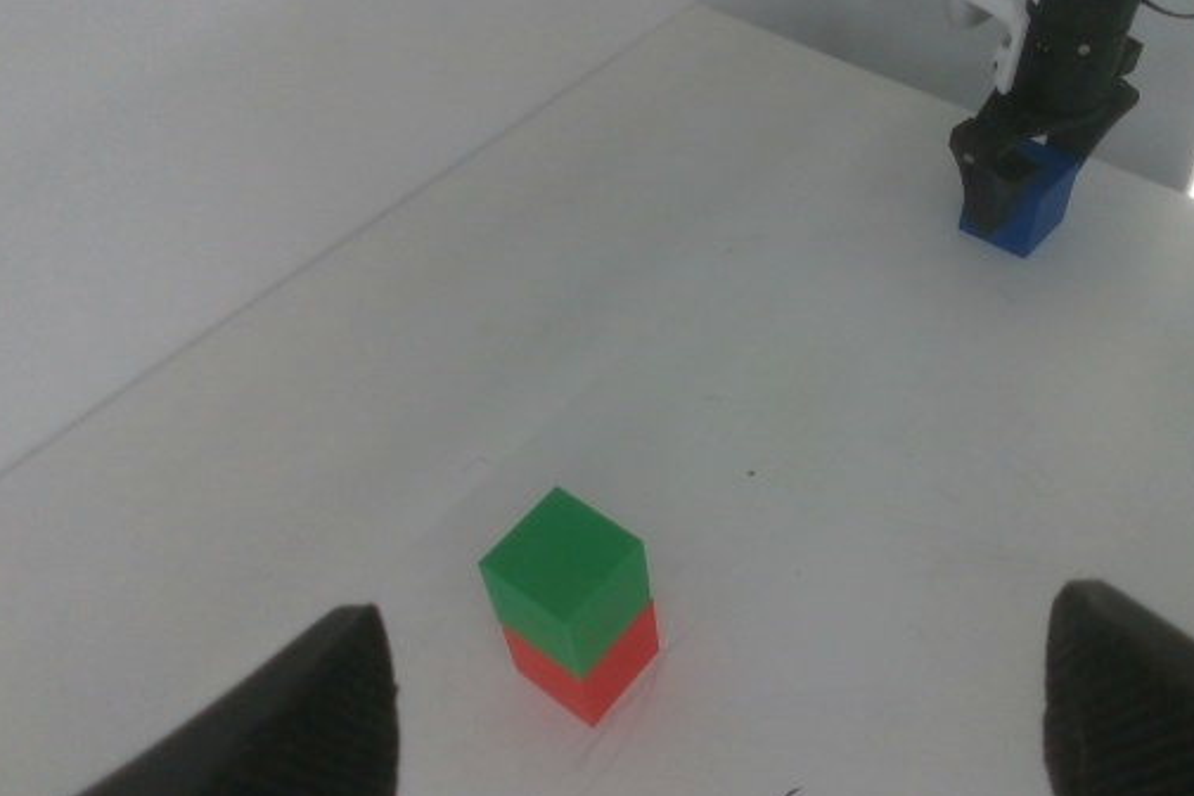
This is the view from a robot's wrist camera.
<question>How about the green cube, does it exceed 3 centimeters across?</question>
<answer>yes</answer>
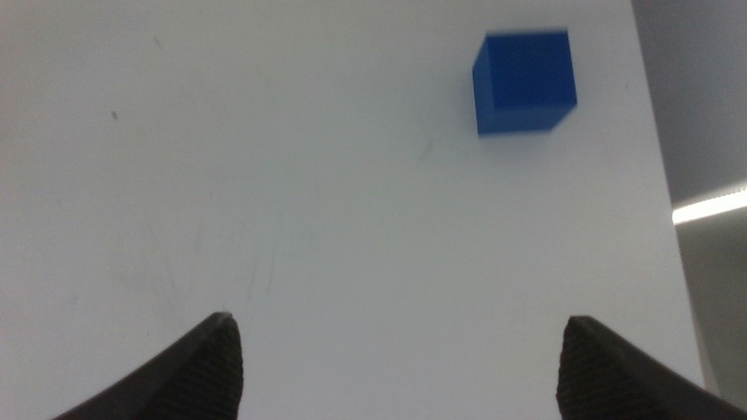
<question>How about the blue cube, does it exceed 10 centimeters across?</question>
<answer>no</answer>
